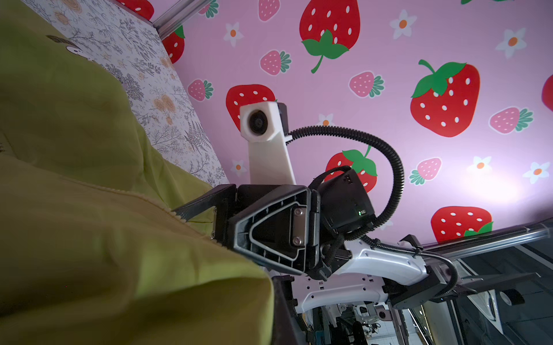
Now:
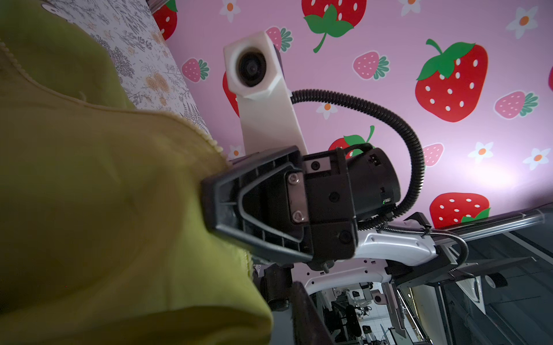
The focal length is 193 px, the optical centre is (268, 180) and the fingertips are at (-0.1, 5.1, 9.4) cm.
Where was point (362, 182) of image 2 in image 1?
[338, 200]
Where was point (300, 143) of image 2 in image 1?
[291, 181]
